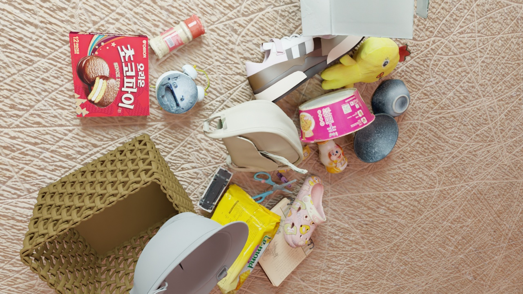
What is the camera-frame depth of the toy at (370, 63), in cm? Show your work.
Edge pixels: (325, 89), (393, 40)
Real size across the view: about 19.6 cm
Size in pixels = sqrt((393 - 325)^2 + (89 - 40)^2) = 84 px
Focal length: about 370 px
Depth = focal length * real size / size in pixels = 370 * 19.6 / 84 = 86.3 cm
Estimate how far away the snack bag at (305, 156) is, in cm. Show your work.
Edge pixels: (280, 173), (308, 145)
Real size across the view: about 9.9 cm
Size in pixels = sqrt((308 - 280)^2 + (173 - 145)^2) = 40 px
Depth = focal length * real size / size in pixels = 370 * 9.9 / 40 = 91.6 cm
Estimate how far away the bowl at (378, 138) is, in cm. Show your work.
Edge pixels: (376, 113), (376, 161)
Real size across the view: about 12.7 cm
Size in pixels = 161 - 113 = 48 px
Depth = focal length * real size / size in pixels = 370 * 12.7 / 48 = 97.9 cm
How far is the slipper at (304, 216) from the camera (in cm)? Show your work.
Edge pixels: (322, 182), (289, 245)
Real size across the view: about 18.4 cm
Size in pixels = sqrt((322 - 289)^2 + (245 - 182)^2) = 71 px
Depth = focal length * real size / size in pixels = 370 * 18.4 / 71 = 95.9 cm
